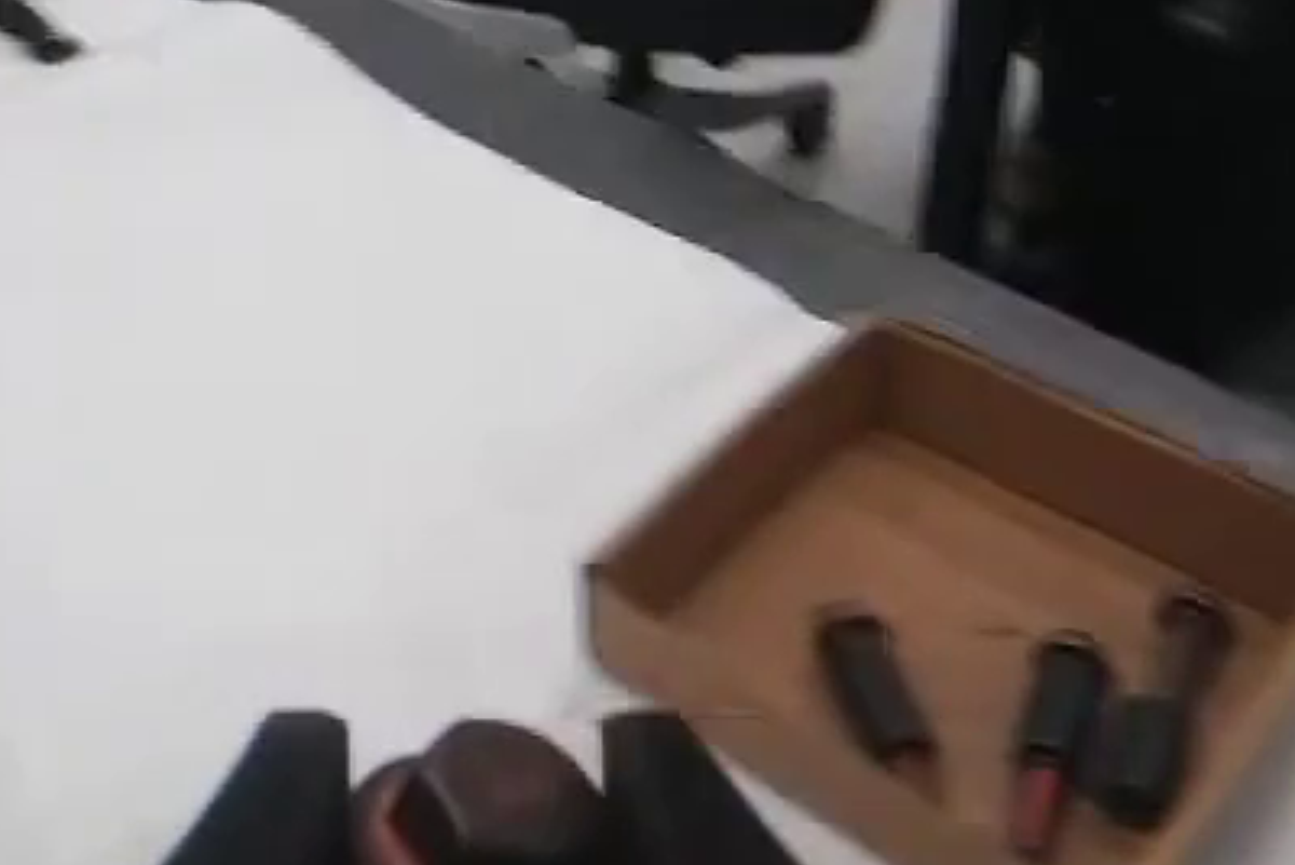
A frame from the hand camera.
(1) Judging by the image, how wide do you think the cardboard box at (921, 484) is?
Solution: I'd say 16.0 centimetres.
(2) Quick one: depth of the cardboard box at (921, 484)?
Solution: The cardboard box at (921, 484) sits about 50.7 centimetres away.
